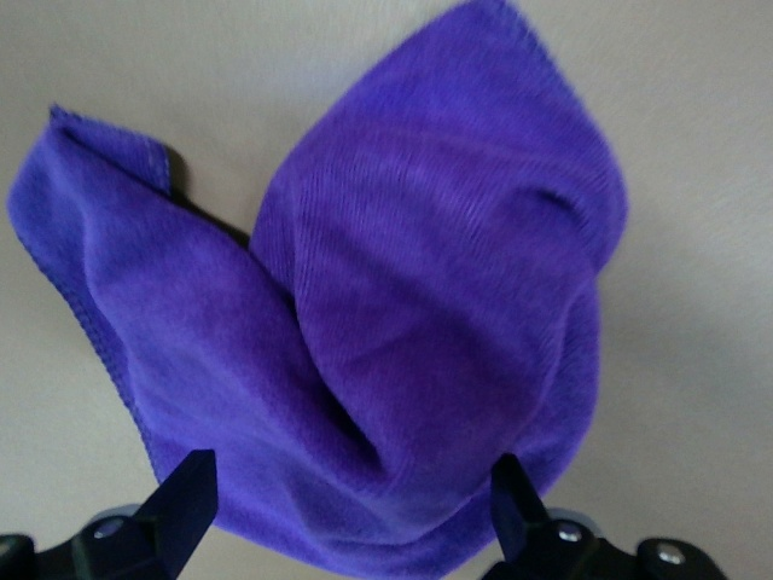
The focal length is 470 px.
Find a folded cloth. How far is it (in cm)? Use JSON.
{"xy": [387, 351], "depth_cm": 12.4}
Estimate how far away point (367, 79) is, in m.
0.126
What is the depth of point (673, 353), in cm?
14.9
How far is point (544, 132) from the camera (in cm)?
11.7
